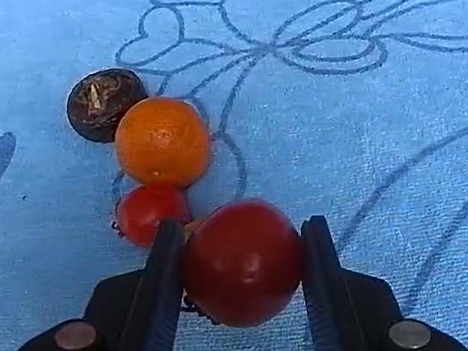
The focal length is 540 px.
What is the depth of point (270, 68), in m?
0.268
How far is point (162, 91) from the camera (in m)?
0.271
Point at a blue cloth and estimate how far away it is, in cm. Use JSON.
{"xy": [409, 46], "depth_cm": 26.0}
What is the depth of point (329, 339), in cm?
8.4
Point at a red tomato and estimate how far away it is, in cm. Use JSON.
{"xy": [244, 259], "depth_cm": 10.8}
